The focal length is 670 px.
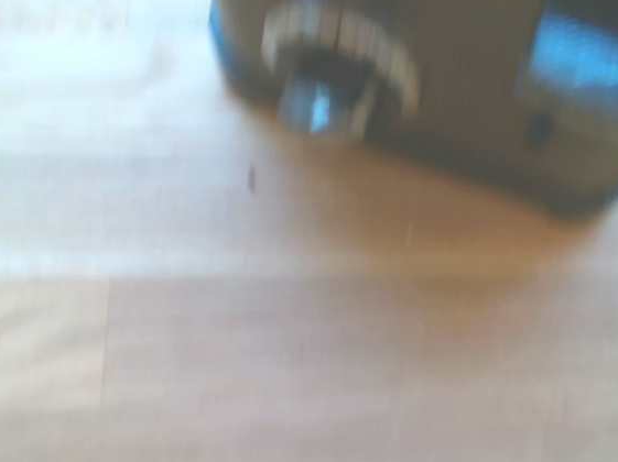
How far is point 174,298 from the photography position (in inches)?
11.22

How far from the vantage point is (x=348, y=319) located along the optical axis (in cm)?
28.2

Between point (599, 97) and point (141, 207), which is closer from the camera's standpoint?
point (599, 97)

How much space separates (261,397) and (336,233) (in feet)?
0.25

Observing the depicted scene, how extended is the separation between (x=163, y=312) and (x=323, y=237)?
7.5 cm

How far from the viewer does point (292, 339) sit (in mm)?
280

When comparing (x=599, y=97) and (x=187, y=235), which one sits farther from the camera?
(x=187, y=235)

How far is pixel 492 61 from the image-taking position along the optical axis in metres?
0.20

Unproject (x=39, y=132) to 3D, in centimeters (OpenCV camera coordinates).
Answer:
(-12.1, -4.4, 30.3)

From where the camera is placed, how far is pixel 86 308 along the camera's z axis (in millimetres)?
285

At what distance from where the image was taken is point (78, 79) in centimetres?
30.8

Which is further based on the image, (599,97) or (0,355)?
(0,355)

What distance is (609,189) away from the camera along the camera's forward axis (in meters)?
0.26

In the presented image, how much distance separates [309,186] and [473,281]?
0.08 metres

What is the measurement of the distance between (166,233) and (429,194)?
11.6 centimetres

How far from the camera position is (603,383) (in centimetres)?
27.5

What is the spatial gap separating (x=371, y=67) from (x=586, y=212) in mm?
123

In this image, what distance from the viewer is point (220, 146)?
300mm

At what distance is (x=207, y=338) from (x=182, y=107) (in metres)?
0.10

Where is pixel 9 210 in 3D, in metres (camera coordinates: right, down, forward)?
(-0.131, -0.009, 0.296)

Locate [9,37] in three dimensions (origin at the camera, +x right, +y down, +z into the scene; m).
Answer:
(-0.138, -0.089, 0.313)
